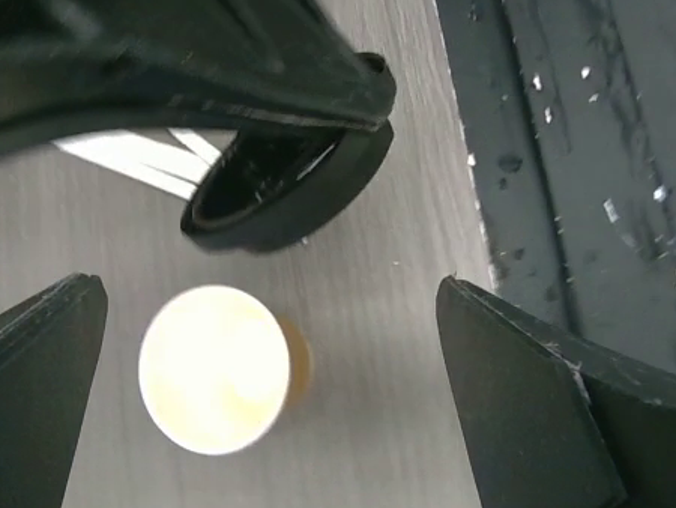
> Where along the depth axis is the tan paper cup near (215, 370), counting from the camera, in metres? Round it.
0.33 metres
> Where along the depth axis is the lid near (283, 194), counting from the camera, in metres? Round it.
0.17 metres
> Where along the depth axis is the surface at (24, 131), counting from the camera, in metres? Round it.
0.13 metres
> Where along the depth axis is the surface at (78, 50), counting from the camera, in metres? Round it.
0.11 metres
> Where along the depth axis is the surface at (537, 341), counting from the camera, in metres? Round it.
0.10 metres
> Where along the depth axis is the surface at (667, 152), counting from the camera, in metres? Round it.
0.36 metres
